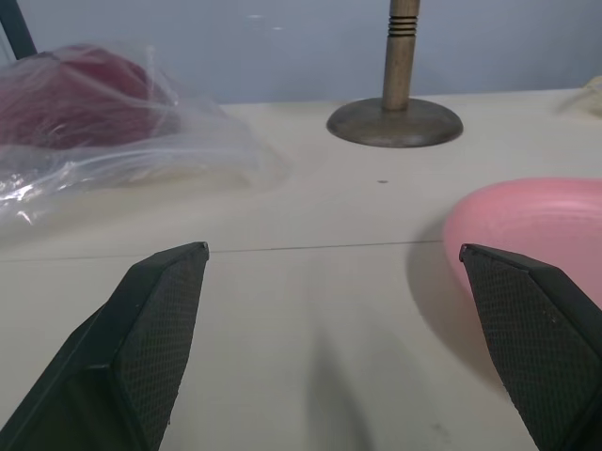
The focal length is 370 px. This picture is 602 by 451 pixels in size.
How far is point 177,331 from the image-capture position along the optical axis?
0.078m

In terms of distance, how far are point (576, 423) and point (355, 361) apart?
0.389ft

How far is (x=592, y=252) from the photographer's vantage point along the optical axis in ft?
0.749

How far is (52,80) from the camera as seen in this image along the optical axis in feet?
1.164

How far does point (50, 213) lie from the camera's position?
0.993 ft

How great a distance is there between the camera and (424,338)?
0.184 metres

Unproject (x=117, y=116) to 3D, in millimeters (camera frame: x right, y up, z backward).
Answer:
(-175, 105, -351)

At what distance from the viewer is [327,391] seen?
0.530 ft

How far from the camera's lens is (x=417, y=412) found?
0.151m

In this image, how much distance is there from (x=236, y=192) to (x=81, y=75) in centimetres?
19.8

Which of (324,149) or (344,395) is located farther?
(324,149)

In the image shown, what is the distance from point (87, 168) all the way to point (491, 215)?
33.4 centimetres

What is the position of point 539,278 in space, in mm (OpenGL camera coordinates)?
(48, -10, -74)

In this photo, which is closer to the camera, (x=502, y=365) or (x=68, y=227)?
(x=502, y=365)

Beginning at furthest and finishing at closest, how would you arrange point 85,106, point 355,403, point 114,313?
point 85,106 → point 355,403 → point 114,313

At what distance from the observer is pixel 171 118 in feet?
1.232

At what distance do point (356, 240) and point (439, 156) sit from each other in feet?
0.599

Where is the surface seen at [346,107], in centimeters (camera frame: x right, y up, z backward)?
(6.2, 16.2, -50.1)

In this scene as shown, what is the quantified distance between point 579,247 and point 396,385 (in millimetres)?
162

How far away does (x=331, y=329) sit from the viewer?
0.629 feet

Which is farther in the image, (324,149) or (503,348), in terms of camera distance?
(324,149)

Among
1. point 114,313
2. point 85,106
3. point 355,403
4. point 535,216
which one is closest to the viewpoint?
point 114,313

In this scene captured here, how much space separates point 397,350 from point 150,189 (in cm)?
26.1
